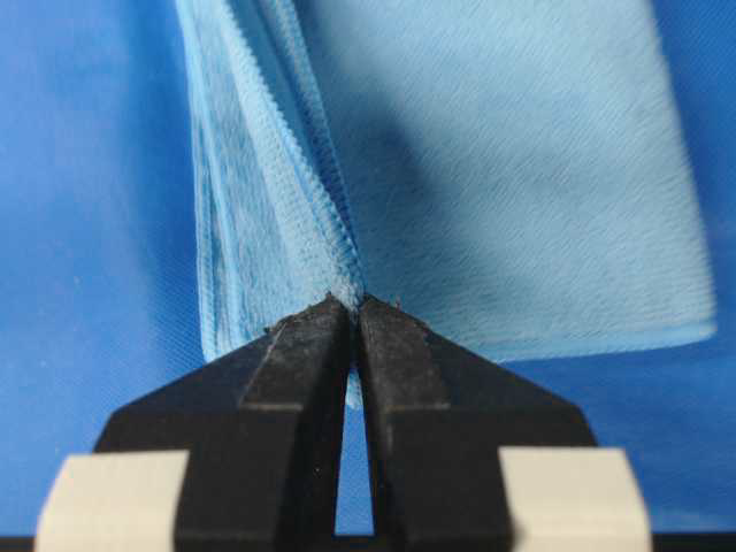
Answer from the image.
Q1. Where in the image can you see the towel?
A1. x=507, y=173

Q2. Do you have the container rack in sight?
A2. No.

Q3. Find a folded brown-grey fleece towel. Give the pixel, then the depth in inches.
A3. No folded brown-grey fleece towel in view.

